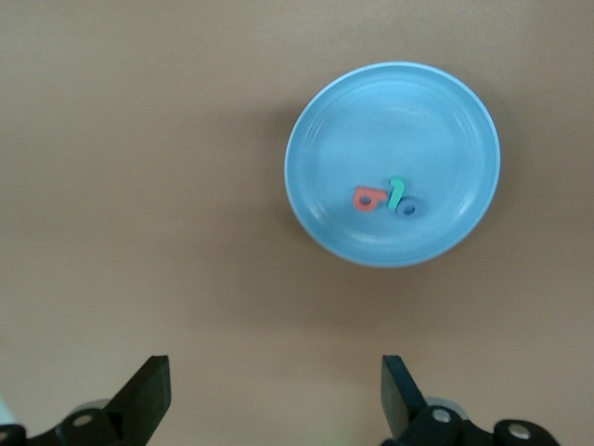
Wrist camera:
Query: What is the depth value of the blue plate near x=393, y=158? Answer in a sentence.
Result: The range from the camera to the blue plate near x=393, y=158 is 349 mm.
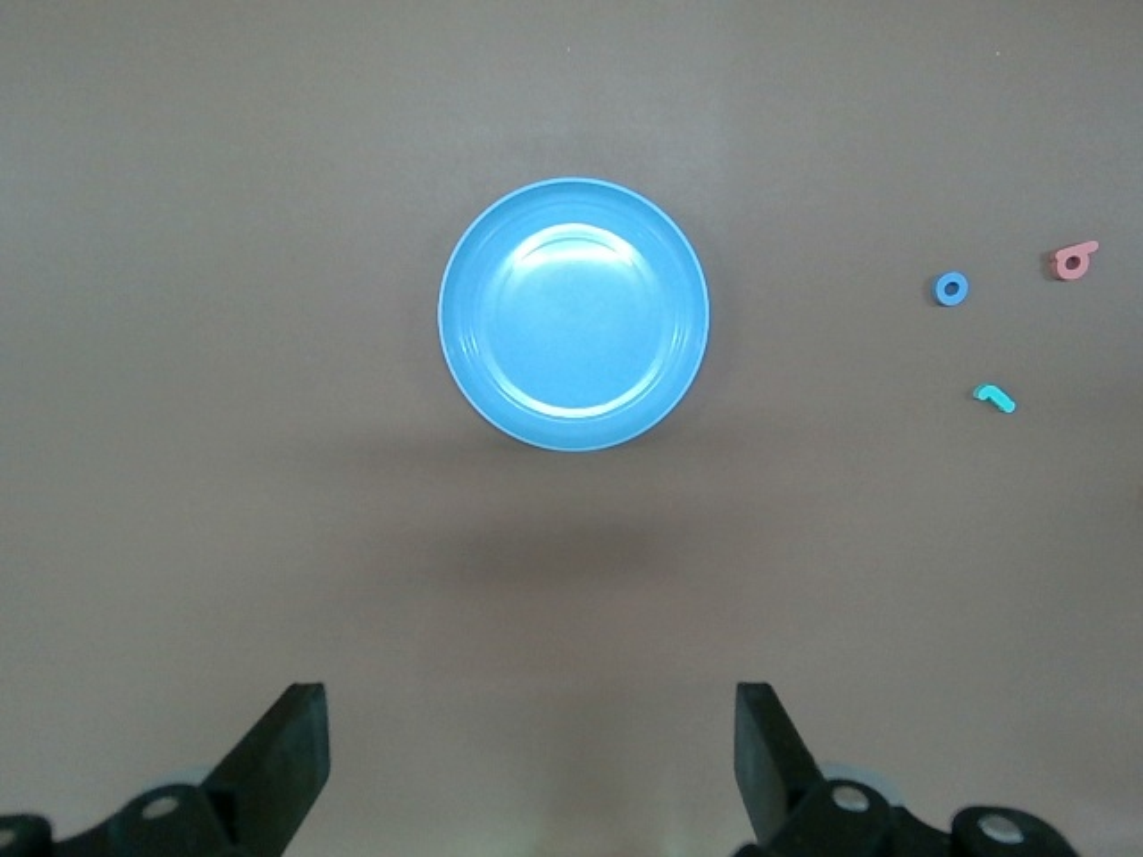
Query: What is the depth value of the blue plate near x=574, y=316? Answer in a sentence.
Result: The range from the camera to the blue plate near x=574, y=316 is 523 mm.
